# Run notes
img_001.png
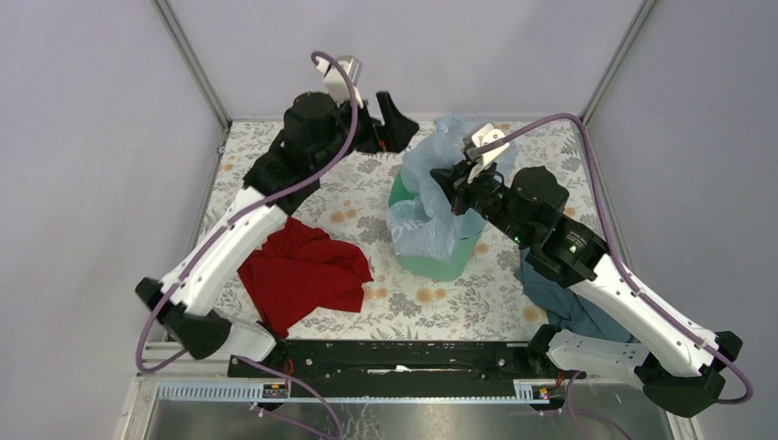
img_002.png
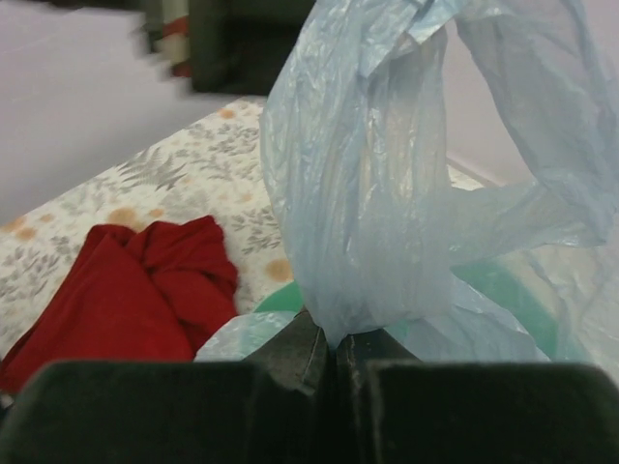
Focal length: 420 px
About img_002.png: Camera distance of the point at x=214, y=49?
13.4 cm.
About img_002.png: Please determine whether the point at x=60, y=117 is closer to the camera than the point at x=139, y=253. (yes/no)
No.
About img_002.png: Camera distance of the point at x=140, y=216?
68.5 cm.
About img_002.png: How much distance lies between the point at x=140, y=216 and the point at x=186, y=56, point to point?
59.9 cm.
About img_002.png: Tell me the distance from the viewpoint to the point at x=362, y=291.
9.3 cm.
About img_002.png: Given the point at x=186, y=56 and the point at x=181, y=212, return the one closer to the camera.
The point at x=186, y=56.
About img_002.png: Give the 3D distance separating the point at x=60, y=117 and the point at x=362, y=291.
75.4 cm.
